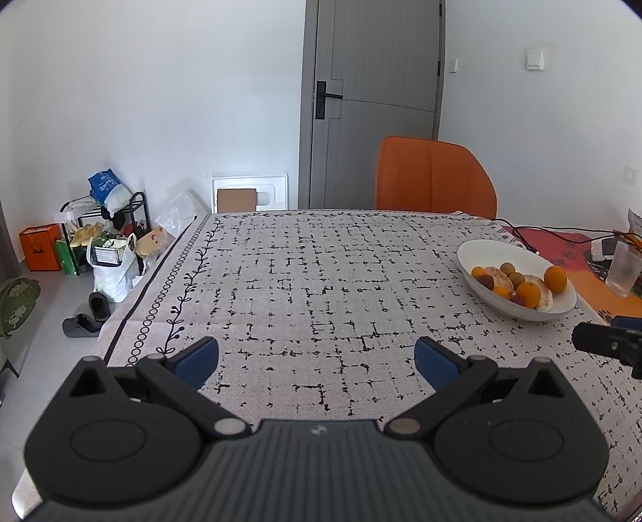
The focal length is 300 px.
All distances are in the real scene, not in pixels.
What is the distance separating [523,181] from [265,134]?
4.584 feet

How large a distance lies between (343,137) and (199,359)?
1.775 m

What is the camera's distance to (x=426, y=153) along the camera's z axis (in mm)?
895

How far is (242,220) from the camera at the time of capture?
22.40 inches

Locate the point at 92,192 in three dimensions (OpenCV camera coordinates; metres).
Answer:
(-1.404, -0.471, 1.414)

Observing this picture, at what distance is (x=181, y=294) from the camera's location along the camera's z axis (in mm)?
344

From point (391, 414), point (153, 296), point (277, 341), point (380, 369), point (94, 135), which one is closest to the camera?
point (391, 414)

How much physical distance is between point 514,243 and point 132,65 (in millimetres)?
2074

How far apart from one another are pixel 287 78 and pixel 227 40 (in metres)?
0.444

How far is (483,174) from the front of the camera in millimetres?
887

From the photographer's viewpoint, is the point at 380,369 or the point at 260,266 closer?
the point at 380,369

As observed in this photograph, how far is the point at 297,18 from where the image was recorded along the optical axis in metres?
1.270

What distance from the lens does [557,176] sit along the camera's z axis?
0.829 metres

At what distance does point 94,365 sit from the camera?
0.071 m

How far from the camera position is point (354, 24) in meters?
1.313

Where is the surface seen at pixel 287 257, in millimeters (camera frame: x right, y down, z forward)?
(-46, -16, 439)

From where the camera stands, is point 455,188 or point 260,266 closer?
point 260,266

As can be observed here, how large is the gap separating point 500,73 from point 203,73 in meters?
1.596

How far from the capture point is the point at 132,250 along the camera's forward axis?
144.1cm

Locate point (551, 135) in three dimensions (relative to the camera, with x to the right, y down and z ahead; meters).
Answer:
(0.911, -0.519, 0.818)

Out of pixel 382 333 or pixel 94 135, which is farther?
pixel 94 135

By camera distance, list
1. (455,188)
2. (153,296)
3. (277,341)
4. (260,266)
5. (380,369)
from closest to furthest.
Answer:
1. (380,369)
2. (277,341)
3. (153,296)
4. (260,266)
5. (455,188)

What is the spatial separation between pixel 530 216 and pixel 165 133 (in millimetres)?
1985
